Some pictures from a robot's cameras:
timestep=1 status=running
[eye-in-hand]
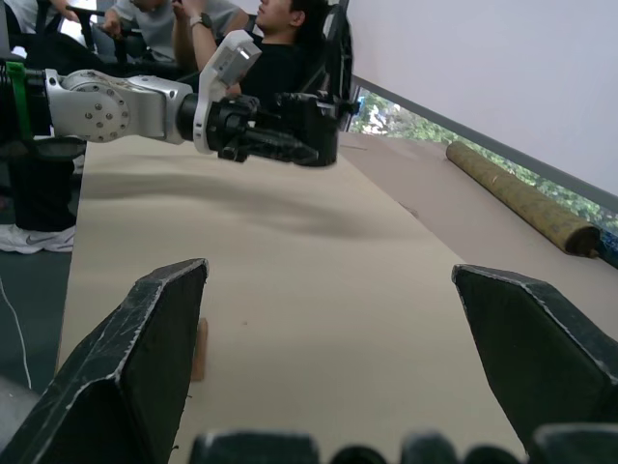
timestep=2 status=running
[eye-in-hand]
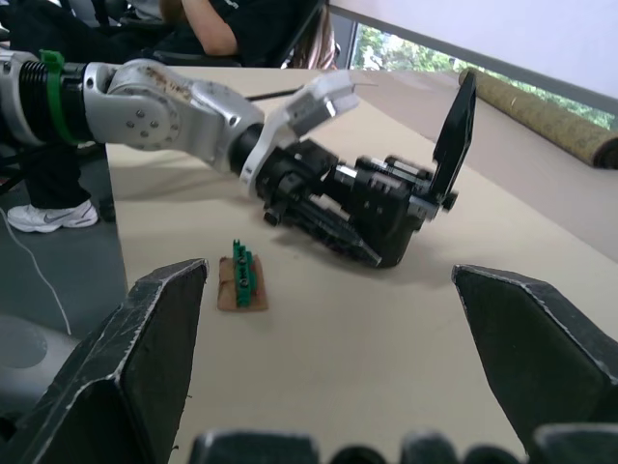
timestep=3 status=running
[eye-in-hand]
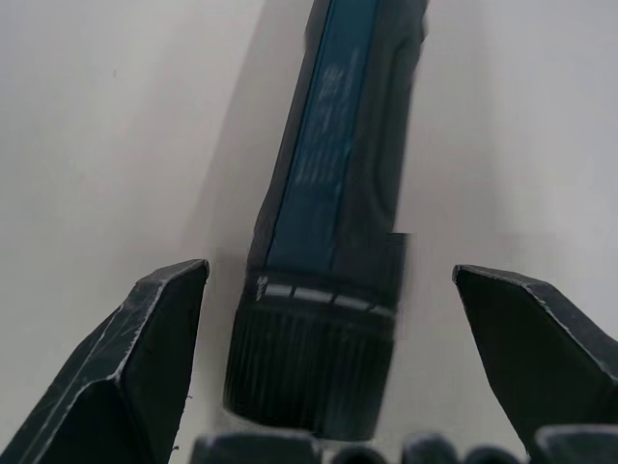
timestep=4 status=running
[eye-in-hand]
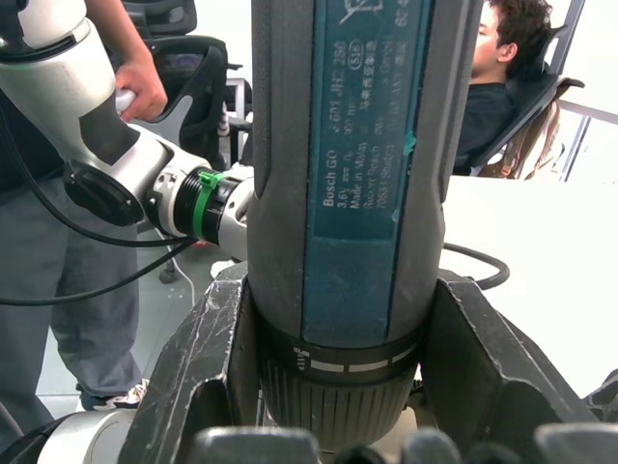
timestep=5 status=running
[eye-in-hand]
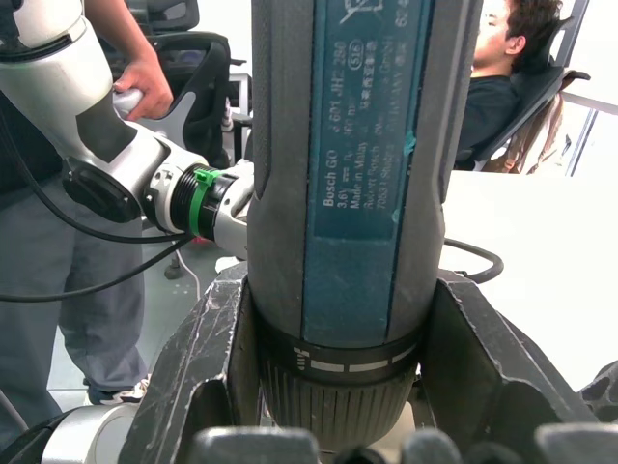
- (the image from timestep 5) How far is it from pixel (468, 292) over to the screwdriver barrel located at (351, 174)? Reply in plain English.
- approx 32 mm
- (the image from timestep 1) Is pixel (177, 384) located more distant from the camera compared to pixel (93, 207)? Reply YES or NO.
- NO
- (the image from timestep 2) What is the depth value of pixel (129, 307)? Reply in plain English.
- Estimated at 69 mm.
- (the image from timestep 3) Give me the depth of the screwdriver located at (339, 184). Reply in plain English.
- That's 90 mm.
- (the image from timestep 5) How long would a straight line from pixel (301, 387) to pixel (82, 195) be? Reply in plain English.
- Estimated: 267 mm.
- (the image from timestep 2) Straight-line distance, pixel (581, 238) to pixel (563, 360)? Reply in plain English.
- roughly 350 mm
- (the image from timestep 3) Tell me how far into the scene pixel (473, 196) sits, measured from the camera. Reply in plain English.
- Its depth is about 117 mm.
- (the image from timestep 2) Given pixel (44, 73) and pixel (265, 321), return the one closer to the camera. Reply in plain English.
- The closer one is pixel (265, 321).
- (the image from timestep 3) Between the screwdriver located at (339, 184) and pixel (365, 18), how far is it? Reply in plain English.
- About 51 mm, straight-line.
